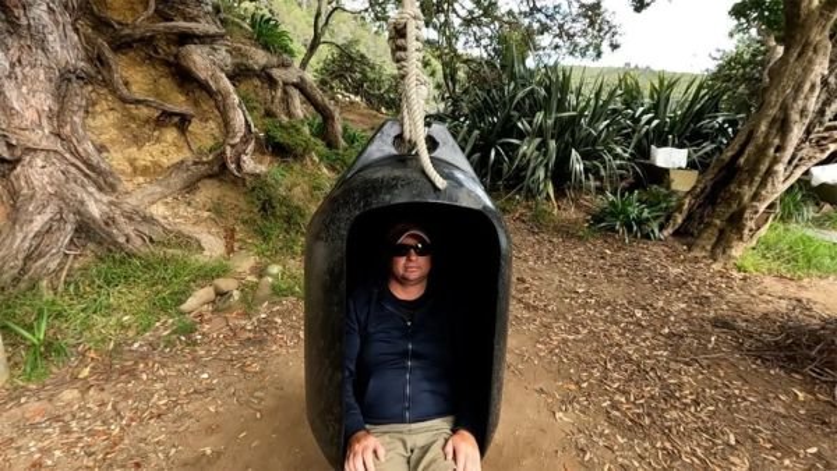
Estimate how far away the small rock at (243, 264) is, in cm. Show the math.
Edge pixels: (229, 261), (257, 261)
Real size ≈ 19.1 cm
Apparent size = 257 - 229 = 28 px
Focal length ≈ 520 px
Distance = focal length × real size / apparent size = 520 × 19.1 / 28 = 354.7 cm
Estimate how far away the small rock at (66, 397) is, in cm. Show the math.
Edge pixels: (55, 400), (80, 392)
Real size ≈ 12.5 cm
Apparent size = √((80 - 55)² + (400 - 392)²) = 26 px
Distance = focal length × real size / apparent size = 520 × 12.5 / 26 = 250.0 cm
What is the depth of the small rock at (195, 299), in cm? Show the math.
Edge pixels: (179, 310), (214, 289)
Real size ≈ 25.2 cm
Apparent size = √((214 - 179)² + (310 - 289)²) = 41 px
Distance = focal length × real size / apparent size = 520 × 25.2 / 41 = 319.6 cm
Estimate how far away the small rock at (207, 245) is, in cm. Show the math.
Edge pixels: (189, 236), (225, 249)
Real size ≈ 27.1 cm
Apparent size = √((225 - 189)² + (249 - 236)²) = 38 px
Distance = focal length × real size / apparent size = 520 × 27.1 / 38 = 370.8 cm
